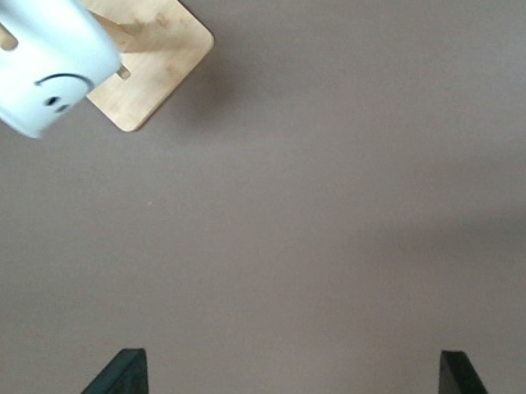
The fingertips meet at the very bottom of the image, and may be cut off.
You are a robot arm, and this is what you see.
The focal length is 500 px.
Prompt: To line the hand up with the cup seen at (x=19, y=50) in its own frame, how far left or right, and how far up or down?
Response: 18.0 cm left, 13.6 cm up.

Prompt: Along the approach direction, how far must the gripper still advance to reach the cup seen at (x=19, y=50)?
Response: 15.4 cm.

